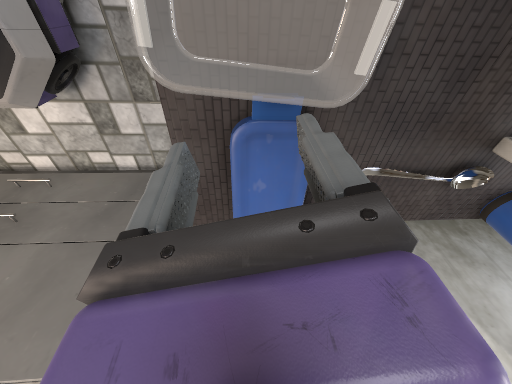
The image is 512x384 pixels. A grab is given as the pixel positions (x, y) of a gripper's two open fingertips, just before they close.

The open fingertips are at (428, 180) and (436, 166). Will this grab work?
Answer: Yes

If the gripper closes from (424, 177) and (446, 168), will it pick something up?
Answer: No

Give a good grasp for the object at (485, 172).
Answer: [[430, 180], [440, 165]]

